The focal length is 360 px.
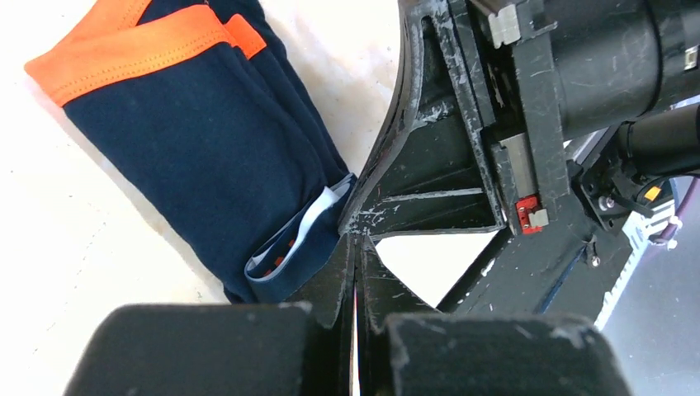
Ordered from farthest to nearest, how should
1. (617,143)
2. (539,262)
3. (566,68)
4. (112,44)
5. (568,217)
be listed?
(617,143) > (568,217) > (539,262) > (112,44) > (566,68)

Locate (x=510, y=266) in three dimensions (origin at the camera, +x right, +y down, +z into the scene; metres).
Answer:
(0.119, 0.052, 0.272)

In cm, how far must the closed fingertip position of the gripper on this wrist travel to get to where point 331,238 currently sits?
4.3

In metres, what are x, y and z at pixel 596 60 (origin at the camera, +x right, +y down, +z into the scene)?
(0.077, -0.044, 0.112)

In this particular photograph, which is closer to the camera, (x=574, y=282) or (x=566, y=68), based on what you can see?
(x=566, y=68)

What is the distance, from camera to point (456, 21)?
0.350ft

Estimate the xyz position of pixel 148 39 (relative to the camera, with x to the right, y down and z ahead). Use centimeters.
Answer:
(-8.9, -6.8, 15.1)

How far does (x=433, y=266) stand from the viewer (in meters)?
0.24

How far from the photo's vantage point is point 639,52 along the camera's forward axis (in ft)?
0.36

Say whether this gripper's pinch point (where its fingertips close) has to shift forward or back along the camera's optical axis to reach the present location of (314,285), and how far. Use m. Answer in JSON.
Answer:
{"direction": "back", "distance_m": 0.058}

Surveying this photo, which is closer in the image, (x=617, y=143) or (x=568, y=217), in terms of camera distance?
(x=568, y=217)

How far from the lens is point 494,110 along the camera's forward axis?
12.6cm

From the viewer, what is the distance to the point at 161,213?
161 mm

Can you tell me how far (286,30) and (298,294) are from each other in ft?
0.59

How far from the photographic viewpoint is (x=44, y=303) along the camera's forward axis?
5.87 inches

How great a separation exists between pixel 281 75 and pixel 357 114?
6.1 cm

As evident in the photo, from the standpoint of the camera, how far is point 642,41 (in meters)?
0.11

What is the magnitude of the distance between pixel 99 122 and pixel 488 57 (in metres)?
0.16

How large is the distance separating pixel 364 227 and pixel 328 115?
0.08 metres

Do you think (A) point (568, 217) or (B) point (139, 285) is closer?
(B) point (139, 285)

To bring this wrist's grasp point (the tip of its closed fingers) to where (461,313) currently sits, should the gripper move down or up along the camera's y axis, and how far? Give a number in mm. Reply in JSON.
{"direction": "down", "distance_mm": 61}

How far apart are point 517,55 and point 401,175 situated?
0.07m

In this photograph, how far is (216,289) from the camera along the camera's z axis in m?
0.18

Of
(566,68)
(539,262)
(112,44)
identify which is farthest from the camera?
(539,262)

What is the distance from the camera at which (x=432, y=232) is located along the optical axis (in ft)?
0.57

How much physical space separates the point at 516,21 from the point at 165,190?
15.1 cm

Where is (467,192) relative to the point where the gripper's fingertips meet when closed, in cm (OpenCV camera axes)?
(4.7, -2.2, 0.0)
